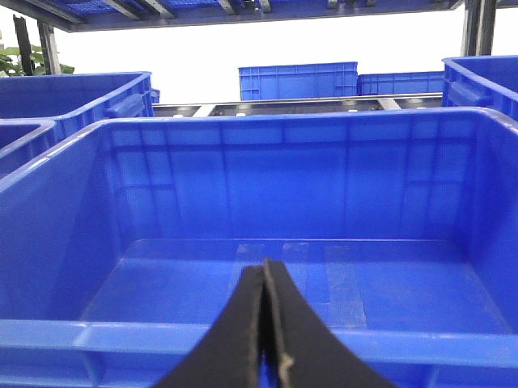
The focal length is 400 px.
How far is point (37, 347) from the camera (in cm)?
16.3
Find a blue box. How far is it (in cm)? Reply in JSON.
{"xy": [422, 81], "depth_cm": 172.7}
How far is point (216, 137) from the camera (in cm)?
44.8
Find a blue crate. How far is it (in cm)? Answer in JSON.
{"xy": [320, 80], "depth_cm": 144.3}
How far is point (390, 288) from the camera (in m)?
0.41
